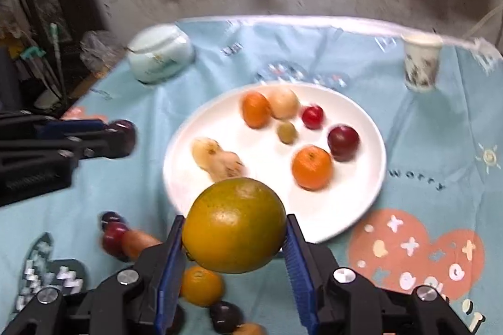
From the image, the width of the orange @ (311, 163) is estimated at 43 millimeters.
